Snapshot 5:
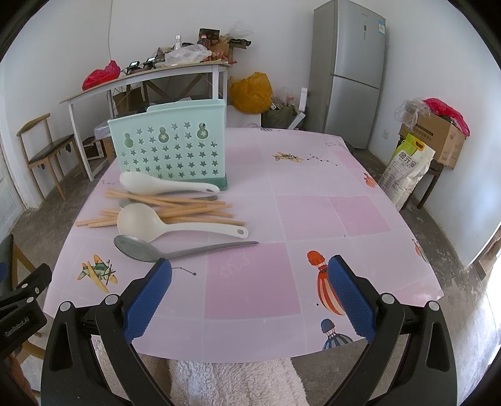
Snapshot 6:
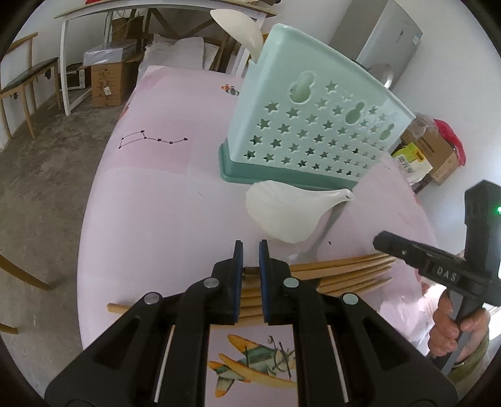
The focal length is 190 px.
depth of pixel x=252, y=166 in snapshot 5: 387 millimeters
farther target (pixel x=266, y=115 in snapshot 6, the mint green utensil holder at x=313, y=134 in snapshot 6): The mint green utensil holder at x=313, y=134 in snapshot 6
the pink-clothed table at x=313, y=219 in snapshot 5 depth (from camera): 275 millimeters
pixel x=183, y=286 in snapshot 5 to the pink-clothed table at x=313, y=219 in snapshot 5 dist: 199 millimeters
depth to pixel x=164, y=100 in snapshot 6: 237 millimeters
